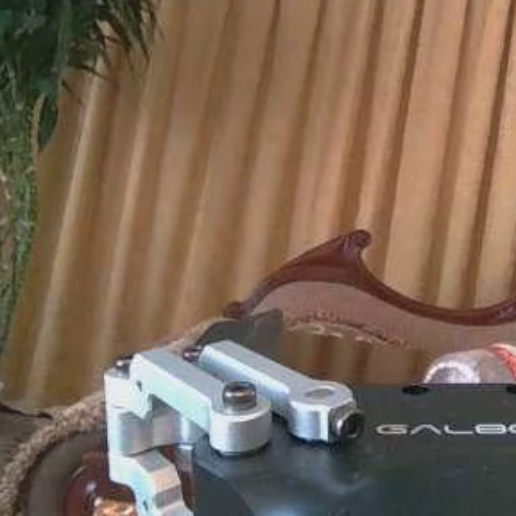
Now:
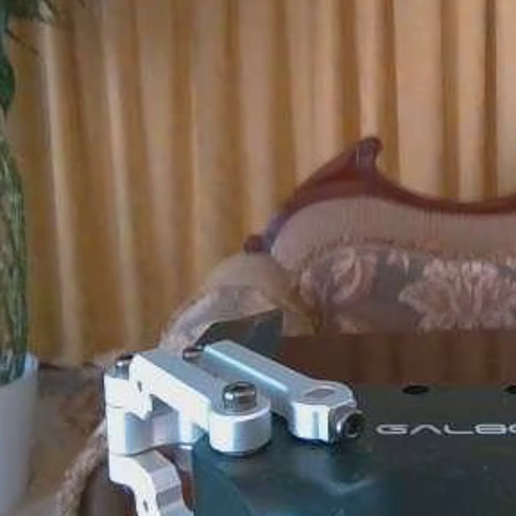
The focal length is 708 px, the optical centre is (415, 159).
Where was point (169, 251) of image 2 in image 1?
[151, 313]
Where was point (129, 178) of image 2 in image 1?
[132, 235]
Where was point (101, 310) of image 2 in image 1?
[71, 359]
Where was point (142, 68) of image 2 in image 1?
[168, 138]
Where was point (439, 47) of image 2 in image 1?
[440, 168]
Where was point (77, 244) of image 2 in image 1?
[67, 289]
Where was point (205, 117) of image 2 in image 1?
[214, 193]
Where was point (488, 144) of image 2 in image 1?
[470, 265]
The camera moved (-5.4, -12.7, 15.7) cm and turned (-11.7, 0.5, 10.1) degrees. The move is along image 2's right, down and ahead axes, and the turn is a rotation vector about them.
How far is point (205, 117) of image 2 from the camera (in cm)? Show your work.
Same point in image 1: (214, 193)
Lens distortion: small
Corrected for the turn = (214, 193) rotated by (11.7, -0.5, -10.1) degrees = (202, 84)
Disparity in y = 84 - 117 = -33 px
Pixels from centre = 84 - 159 = -75 px
Depth = (focal length · move down - pixels from centre · move ahead) / disparity = (708 · (-12.7) - (-75) · 15.7) / (-33) = (-8991.6 - (-1177.5)) / (-33) = -7814.1 / (-33) = 236.8 cm
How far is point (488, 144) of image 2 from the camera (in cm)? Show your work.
Same point in image 1: (470, 265)
Lens distortion: small
Corrected for the turn = (470, 265) rotated by (11.7, -0.5, -10.1) degrees = (468, 110)
Disparity in y = 110 - 144 = -34 px
Pixels from centre = 110 - 159 = -49 px
Depth = (focal length · move down - pixels from centre · move ahead) / disparity = (708 · (-12.7) - (-49) · 15.7) / (-34) = (-8991.6 - (-769.3)) / (-34) = -8222.3 / (-34) = 241.8 cm
